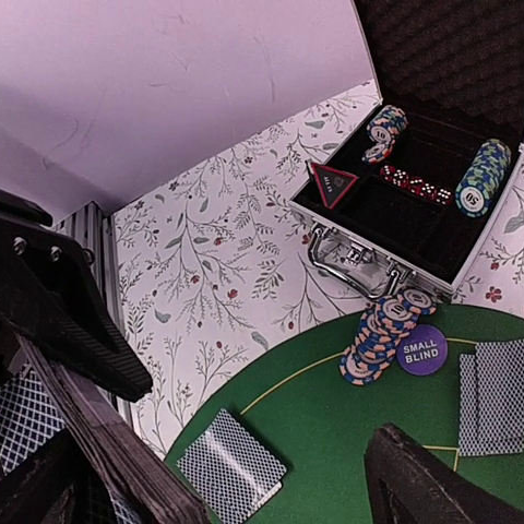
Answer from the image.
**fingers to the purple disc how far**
25.7 centimeters

